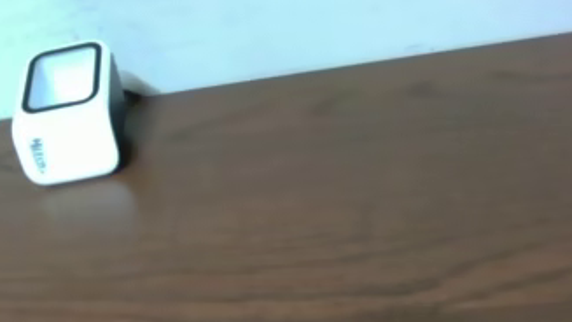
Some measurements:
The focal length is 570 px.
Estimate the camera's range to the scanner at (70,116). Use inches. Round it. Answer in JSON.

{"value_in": 18}

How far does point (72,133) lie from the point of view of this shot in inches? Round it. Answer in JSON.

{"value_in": 18}

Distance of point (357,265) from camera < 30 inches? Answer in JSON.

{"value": true}

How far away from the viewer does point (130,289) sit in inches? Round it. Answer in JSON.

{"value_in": 14}

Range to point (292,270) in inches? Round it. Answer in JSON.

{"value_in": 14}

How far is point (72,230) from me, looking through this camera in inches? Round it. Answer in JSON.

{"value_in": 17}

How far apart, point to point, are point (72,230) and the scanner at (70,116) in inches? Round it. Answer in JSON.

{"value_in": 4}

